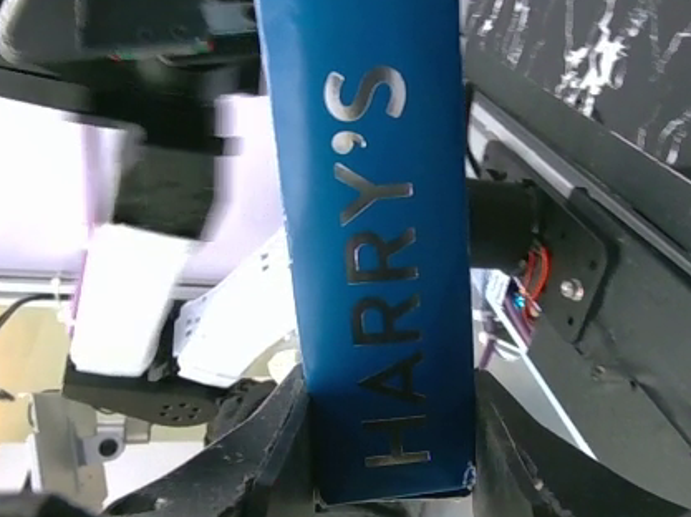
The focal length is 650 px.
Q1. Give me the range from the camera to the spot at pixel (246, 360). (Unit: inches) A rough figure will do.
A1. Approx. 20 in.

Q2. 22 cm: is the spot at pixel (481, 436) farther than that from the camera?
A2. No.

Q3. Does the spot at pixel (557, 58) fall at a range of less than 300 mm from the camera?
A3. No.

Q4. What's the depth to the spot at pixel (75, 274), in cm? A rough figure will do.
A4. Approx. 76 cm.

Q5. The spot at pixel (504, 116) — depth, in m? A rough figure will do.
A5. Approx. 0.53 m.

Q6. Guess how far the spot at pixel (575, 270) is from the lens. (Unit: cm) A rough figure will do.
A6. Approx. 40 cm.

